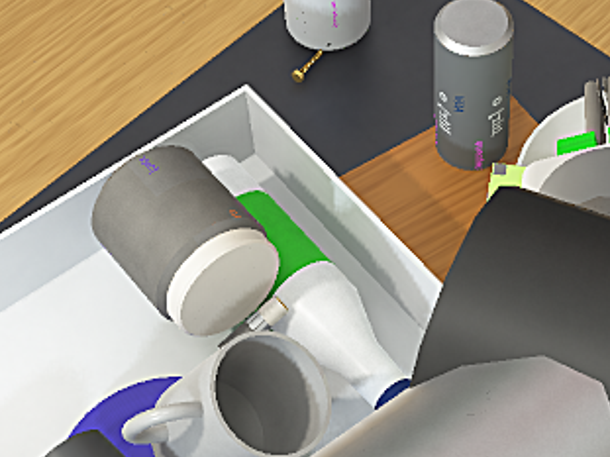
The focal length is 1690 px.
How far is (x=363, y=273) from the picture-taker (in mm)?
1173

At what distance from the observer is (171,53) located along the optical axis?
244.3 cm

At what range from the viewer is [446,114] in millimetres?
1175

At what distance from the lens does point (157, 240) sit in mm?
1053

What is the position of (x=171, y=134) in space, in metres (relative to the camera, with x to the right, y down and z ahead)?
(-0.092, -0.065, 1.164)

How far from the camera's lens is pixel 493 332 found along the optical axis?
51.5cm

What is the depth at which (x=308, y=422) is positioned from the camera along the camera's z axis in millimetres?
1025

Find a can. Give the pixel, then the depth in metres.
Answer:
(473,81), 1.133 metres

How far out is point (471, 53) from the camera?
111.2 cm

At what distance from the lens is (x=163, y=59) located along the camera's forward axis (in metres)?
2.438
